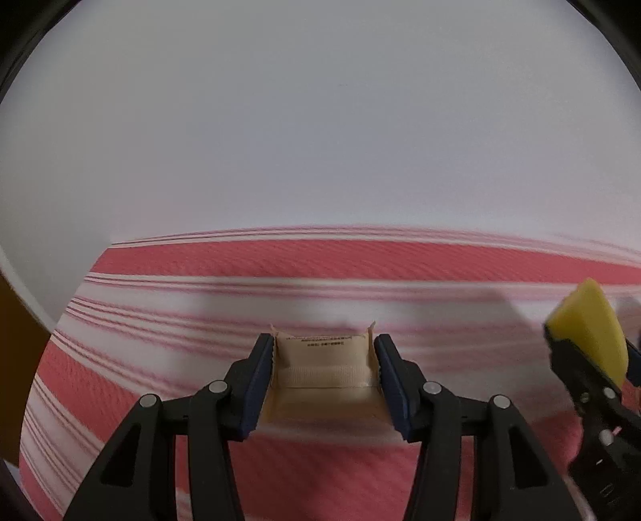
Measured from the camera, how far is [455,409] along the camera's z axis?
0.199 ft

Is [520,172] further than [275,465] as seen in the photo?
Yes

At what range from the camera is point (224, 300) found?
159mm

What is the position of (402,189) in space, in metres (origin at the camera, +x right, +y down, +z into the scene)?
(0.080, -0.084, 0.222)

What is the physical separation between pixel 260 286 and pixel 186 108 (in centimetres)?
18.4

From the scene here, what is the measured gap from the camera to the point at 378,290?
156 mm

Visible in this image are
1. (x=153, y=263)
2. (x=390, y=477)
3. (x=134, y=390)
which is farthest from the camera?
(x=153, y=263)

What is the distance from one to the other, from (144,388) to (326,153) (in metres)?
0.230

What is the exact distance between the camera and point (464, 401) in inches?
2.69

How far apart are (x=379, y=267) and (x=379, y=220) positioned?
0.085 m

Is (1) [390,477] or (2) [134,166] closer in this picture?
(1) [390,477]

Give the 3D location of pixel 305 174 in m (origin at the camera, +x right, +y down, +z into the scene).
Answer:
(-0.014, -0.095, 0.217)

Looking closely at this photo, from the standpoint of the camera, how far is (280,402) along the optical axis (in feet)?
0.300

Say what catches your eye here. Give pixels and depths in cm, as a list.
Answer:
- beige packet (323,363): 9.7 cm
- red-and-white striped cloth (281,261): 18.4 cm

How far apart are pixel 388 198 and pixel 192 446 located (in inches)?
9.47

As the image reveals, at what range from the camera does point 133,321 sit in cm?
14.9

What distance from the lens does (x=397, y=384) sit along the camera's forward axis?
77 mm

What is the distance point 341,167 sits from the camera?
21.1 centimetres
